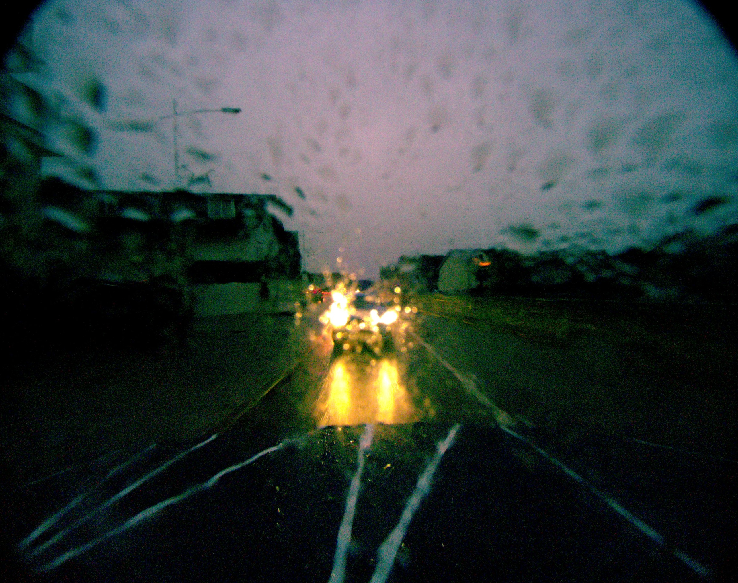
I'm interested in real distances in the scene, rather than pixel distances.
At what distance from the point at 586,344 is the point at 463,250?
4744 cm

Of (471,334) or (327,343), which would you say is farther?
(471,334)

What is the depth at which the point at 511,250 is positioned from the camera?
135ft

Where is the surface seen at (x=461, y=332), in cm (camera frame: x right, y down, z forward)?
(358, 151, 1019)

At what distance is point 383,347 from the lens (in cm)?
778

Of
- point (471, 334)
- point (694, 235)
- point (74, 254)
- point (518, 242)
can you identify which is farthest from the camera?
point (518, 242)

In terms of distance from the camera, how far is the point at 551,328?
8142 millimetres

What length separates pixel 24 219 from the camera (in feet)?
29.0

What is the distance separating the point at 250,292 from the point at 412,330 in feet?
38.8

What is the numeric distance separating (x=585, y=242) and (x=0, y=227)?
2903 cm

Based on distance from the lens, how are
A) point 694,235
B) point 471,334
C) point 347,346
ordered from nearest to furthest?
point 347,346 < point 471,334 < point 694,235

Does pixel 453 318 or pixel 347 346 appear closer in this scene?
pixel 347 346

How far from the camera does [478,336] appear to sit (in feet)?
30.7

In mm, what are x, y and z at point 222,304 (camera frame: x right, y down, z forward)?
(-9751, 683, 17062)

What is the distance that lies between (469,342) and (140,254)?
23567 millimetres

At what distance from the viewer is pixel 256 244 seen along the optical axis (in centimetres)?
2166

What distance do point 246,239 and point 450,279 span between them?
41.9m

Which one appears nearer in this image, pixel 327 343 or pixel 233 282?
pixel 327 343

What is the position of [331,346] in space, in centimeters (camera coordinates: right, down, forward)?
(-113, 151, 749)

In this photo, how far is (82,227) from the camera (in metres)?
17.8

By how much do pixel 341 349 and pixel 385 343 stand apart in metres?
1.42

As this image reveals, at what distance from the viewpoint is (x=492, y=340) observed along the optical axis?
865cm

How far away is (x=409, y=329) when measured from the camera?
11193mm
